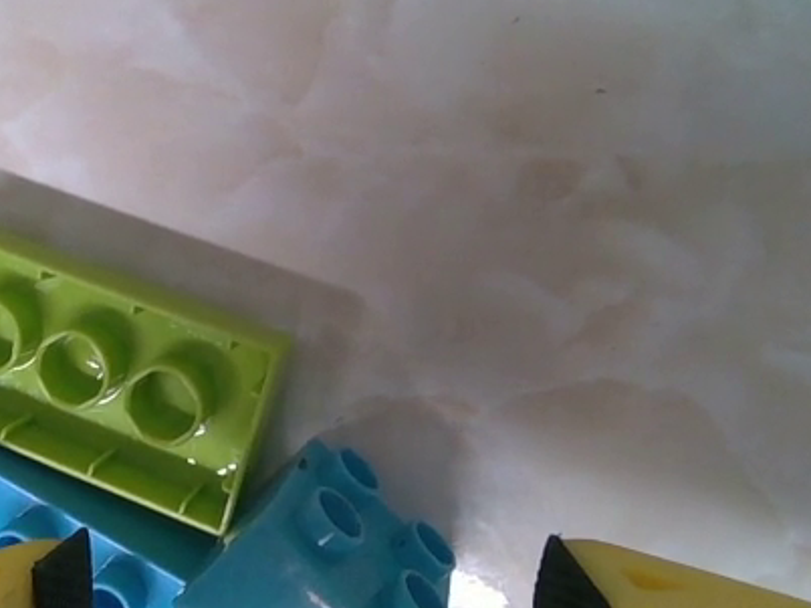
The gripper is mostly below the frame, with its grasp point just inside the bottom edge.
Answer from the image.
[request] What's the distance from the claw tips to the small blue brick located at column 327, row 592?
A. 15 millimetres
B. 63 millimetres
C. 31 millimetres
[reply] A
